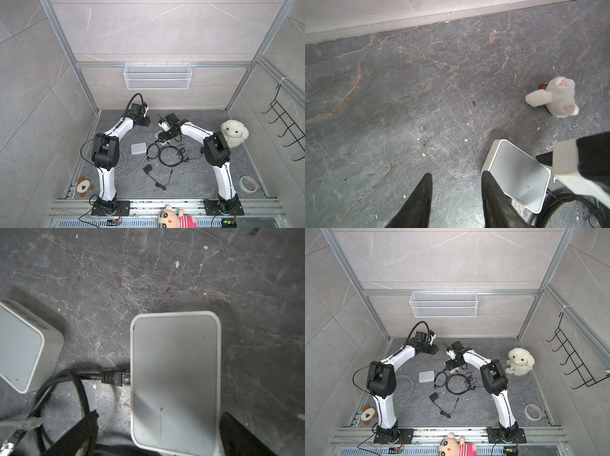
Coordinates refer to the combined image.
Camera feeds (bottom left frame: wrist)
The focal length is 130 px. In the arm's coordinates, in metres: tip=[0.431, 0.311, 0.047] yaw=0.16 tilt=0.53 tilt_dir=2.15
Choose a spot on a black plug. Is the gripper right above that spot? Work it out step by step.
Black plug: at (116, 380)
Spot straight below the gripper: (161, 410)
Error right in the image ~ -0.047 m
Error up in the image ~ 0.017 m
Image right, in the arm's axes = (cos(yaw), sin(yaw)) = (cos(0.16), sin(0.16)) = (0.987, 0.159)
Image up, in the arm's axes = (-sin(yaw), cos(yaw)) = (-0.159, 0.987)
Move = error right * image right + error up * image up = -0.047 * (0.987, 0.159) + 0.017 * (-0.159, 0.987) = (-0.049, 0.009) m
Target = tip + move = (0.431, 0.311) + (-0.049, 0.009) = (0.382, 0.320) m
Length of the move = sqrt((-0.049)**2 + 0.009**2) = 0.050 m
Lined up (within 0.02 m)? 0.050 >= 0.02, so no
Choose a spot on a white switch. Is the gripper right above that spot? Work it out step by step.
White switch: at (174, 383)
Spot straight below the gripper: (161, 410)
Error right in the image ~ 0.011 m
Error up in the image ~ 0.022 m
Image right, in the arm's axes = (cos(yaw), sin(yaw)) = (cos(0.16), sin(0.16)) = (0.987, 0.159)
Image up, in the arm's axes = (-sin(yaw), cos(yaw)) = (-0.159, 0.987)
Move = error right * image right + error up * image up = 0.011 * (0.987, 0.159) + 0.022 * (-0.159, 0.987) = (0.007, 0.023) m
Target = tip + move = (0.431, 0.311) + (0.007, 0.023) = (0.438, 0.334) m
Length of the move = sqrt(0.007**2 + 0.023**2) = 0.024 m
Lined up (within 0.02 m)? 0.024 >= 0.02, so no
